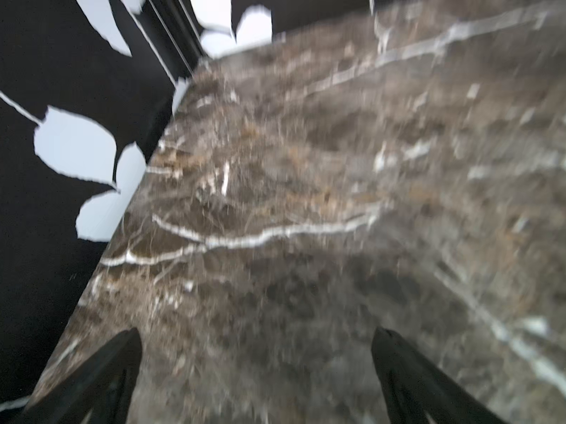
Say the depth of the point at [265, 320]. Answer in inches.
6.9 inches.
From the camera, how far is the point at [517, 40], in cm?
23.6 centimeters.
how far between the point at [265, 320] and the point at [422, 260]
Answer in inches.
4.5 inches.
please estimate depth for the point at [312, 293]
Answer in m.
0.176 meters.
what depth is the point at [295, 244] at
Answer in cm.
19.7 centimeters.
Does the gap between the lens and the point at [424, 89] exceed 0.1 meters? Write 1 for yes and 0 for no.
1
